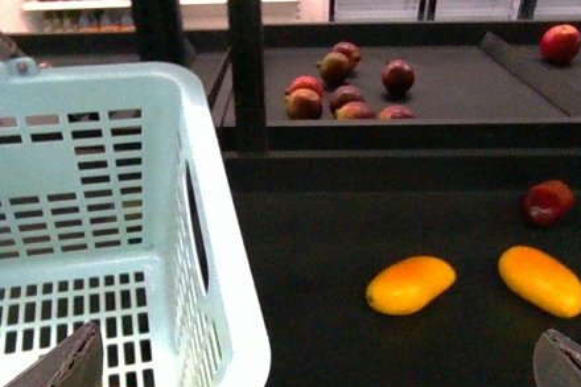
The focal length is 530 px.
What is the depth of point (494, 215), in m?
0.85
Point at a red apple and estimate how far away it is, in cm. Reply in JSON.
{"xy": [548, 200], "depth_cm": 77.7}
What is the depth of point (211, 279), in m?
0.28
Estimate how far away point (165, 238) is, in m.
0.48
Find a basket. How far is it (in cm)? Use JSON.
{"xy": [207, 301], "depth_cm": 29.4}
